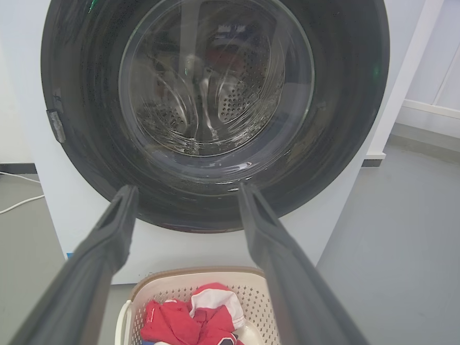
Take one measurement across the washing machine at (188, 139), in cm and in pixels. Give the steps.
Actual size ≈ 55.6 cm
Edge pixels: (27, 139), (370, 139)
Apparent size = 370 - 27 = 343 px
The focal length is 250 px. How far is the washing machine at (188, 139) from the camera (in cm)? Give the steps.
Distance = focal length * actual size / apparent size = 250 * 55.6 / 343 = 40.5 cm
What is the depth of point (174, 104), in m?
0.441
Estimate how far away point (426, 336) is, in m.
0.560
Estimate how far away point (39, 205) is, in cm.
91.5
